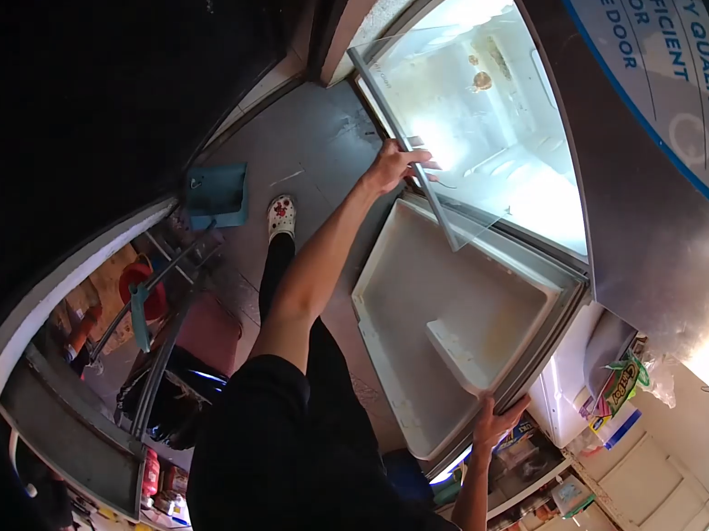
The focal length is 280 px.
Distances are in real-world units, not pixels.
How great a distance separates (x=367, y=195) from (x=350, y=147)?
0.630m

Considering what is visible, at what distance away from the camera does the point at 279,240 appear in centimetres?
102.7

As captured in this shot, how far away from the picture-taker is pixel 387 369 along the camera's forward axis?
2.499 ft

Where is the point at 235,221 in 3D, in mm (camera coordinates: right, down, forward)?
(-440, -159, 951)

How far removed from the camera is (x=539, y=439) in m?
1.258

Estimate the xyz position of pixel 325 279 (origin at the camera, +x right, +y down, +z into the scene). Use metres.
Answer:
(-0.041, 0.019, 0.394)

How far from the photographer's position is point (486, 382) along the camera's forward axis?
438mm

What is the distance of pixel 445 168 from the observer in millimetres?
927

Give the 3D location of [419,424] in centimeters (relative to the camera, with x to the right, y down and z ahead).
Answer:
(14.8, 39.5, 59.9)

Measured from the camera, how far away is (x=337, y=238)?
41.5cm

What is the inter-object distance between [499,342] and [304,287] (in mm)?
405

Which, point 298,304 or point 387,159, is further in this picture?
point 387,159

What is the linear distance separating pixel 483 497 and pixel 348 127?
1.164 meters

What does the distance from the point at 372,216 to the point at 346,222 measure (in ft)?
2.548

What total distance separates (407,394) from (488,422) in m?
0.319

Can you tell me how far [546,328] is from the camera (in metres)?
0.367

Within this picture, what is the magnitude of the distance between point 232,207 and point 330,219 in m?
0.665

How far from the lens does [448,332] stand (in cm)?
59.5

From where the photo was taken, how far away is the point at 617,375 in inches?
13.42

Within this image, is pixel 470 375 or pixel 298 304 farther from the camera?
pixel 470 375
